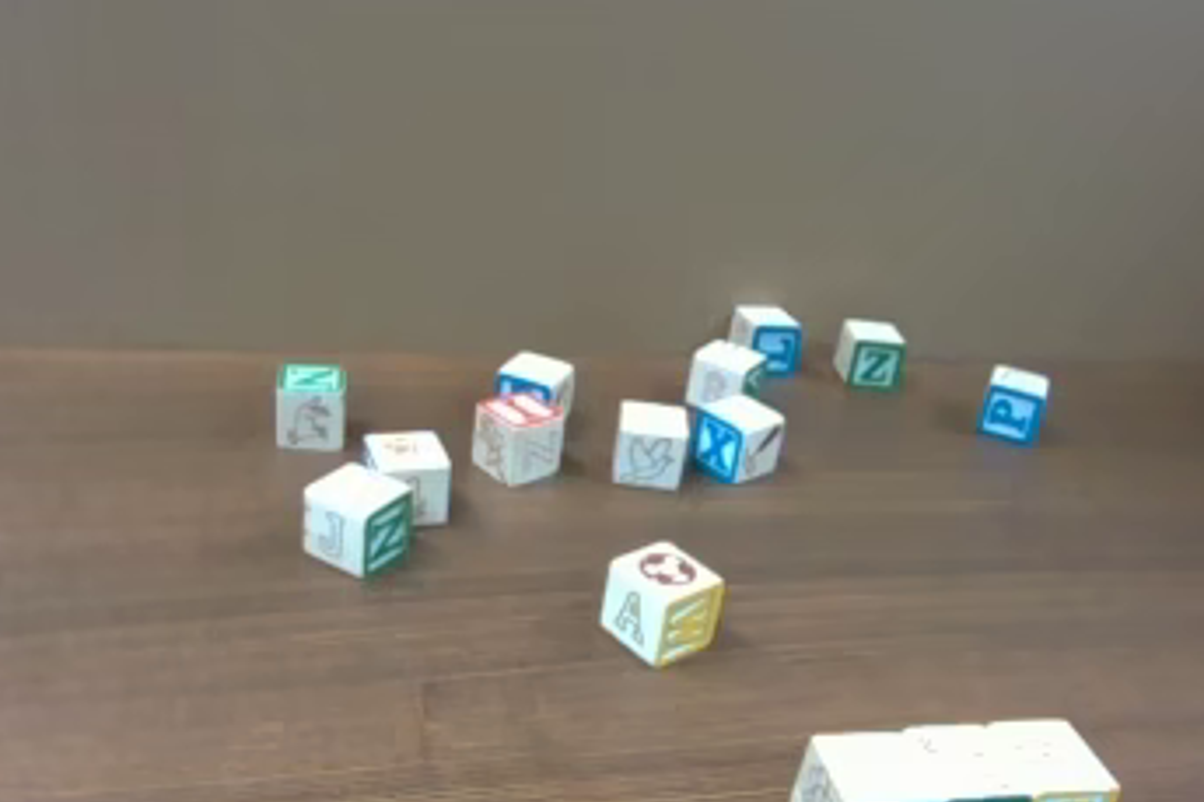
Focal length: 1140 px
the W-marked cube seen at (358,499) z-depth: 43.0 cm
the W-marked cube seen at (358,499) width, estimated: 4.0 cm
